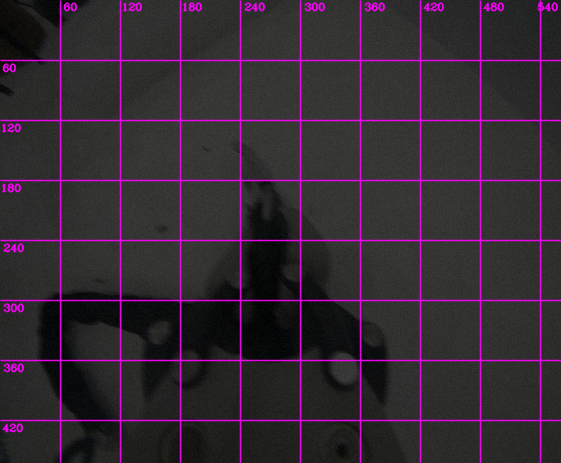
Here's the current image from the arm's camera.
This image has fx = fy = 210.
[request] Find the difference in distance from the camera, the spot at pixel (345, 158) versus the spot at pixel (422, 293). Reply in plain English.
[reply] Roughly 3.6 centimeters farther from the camera.
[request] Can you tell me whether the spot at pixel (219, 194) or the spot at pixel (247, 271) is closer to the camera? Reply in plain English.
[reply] I'd say the spot at pixel (247, 271).
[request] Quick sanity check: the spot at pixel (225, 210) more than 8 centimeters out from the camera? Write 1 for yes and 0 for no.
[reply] 1
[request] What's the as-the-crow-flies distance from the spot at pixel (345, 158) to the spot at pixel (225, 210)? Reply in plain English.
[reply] ~10.9 centimeters
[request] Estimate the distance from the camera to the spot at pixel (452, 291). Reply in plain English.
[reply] Its depth is about 13.0 centimeters.
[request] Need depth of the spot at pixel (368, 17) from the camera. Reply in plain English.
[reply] I'd estimate 20.0 centimeters.
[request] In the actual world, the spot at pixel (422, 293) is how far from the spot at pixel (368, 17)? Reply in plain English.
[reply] Close to 26.4 centimeters.
